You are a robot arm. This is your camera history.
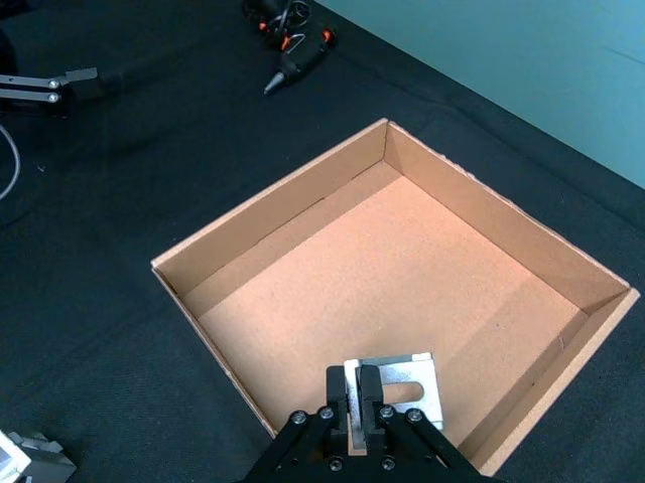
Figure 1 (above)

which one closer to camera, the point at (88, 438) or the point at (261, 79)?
point at (88, 438)
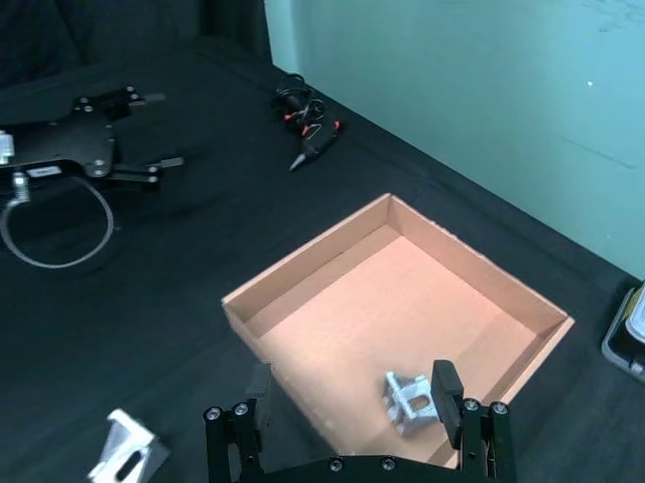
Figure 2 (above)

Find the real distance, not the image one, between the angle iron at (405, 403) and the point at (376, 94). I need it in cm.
79.8
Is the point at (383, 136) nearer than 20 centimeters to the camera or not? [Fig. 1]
No
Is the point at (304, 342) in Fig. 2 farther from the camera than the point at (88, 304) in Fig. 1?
Yes
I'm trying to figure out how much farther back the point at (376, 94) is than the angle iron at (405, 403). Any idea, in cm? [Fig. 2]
65.3
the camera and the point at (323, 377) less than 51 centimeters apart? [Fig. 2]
Yes
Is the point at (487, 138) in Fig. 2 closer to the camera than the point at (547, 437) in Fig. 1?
No
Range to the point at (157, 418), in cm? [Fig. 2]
29.7
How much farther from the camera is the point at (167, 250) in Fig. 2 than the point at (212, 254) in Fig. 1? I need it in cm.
14.2
